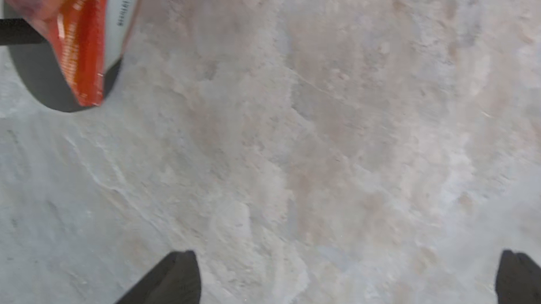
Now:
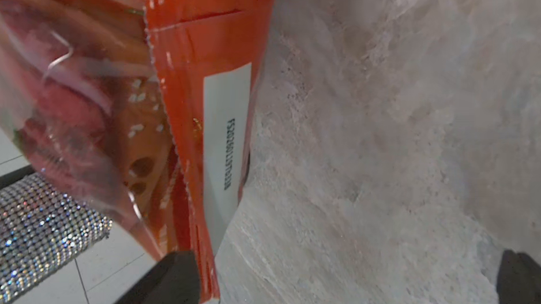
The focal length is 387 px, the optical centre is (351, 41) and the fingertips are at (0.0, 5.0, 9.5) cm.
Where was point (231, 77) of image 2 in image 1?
out of view
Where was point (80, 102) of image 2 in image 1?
out of view
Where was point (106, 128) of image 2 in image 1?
out of view
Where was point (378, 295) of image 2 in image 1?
[220, 158]
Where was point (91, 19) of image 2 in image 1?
out of view
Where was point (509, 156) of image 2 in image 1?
[312, 19]
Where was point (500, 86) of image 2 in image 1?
out of view
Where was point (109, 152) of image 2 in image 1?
out of view
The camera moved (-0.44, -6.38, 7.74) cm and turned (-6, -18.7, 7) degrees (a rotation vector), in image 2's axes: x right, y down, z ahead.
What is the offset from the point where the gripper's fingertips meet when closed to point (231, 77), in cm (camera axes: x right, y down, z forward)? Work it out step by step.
In image 1: out of view, so can't triangulate
Estimated depth ≈ 11.3 cm
Right of the camera = (x - centre x) * depth / focal length = (231 - 351) * 11.3 / 387 = -3.5 cm
Down from the camera = (y - centre y) * depth / focal length = (77 - 41) * 11.3 / 387 = 1.1 cm
Offset = (right, down, depth) - fingertips = (-3.5, 1.1, 11.3) - (0.0, 5.0, 9.5) = (-3.5, -3.9, 1.8) cm
Between the fingers? no
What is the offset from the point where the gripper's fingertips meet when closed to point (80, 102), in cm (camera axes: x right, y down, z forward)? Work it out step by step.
In image 1: out of view, so can't triangulate
Estimated depth ≈ 9.2 cm
Right of the camera ≈ -6.4 cm
Down from the camera ≈ 1.3 cm
Offset = (right, down, depth) - fingertips = (-6.4, 1.3, 9.2) - (0.0, 5.0, 9.5) = (-6.4, -3.7, -0.3) cm
Between the fingers? no
